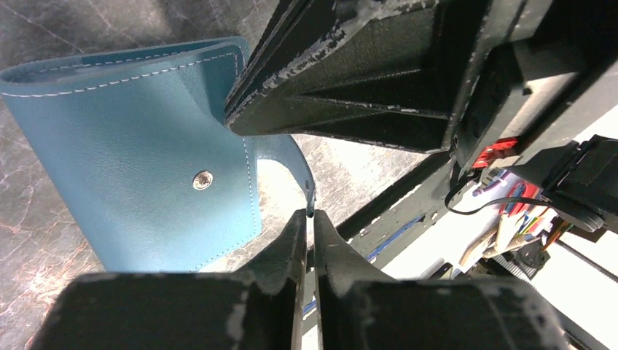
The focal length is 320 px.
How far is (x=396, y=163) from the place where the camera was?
265 millimetres

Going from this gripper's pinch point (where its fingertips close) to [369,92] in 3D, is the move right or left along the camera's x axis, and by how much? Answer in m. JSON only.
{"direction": "right", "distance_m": 0.018}

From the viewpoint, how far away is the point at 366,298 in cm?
3.2

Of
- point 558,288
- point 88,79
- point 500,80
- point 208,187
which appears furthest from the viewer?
point 558,288

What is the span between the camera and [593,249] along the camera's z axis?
114.76 inches

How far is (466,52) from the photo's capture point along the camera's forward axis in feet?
0.210

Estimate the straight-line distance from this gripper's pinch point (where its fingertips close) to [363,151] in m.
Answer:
0.092

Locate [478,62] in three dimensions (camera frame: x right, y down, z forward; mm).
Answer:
(34, -23, 64)

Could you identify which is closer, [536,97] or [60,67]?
[536,97]

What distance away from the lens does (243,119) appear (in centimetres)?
11.2

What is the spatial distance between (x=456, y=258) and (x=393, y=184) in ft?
1.379

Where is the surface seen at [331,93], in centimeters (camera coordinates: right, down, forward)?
(0.5, -2.5, 9.4)

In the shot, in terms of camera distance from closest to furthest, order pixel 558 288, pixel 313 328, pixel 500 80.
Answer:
pixel 500 80 < pixel 313 328 < pixel 558 288

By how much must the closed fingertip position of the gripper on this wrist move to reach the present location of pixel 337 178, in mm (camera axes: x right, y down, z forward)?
(19, -17, 77)

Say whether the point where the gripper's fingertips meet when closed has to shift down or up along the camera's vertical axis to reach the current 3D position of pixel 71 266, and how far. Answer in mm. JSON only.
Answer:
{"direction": "down", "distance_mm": 22}

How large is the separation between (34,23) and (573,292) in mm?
3938

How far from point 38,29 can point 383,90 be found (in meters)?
0.101

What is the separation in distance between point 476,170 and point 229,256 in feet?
0.967

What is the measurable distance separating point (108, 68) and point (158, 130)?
0.078ft

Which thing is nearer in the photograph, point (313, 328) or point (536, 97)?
point (536, 97)

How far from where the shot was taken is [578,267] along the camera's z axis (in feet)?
9.679

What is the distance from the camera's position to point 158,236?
13.3 cm

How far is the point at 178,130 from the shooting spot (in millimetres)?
115

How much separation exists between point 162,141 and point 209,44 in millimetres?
40

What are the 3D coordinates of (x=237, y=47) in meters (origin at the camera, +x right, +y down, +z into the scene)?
(-0.028, -0.047, 0.115)

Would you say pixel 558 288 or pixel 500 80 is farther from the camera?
pixel 558 288

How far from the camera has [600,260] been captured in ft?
9.385
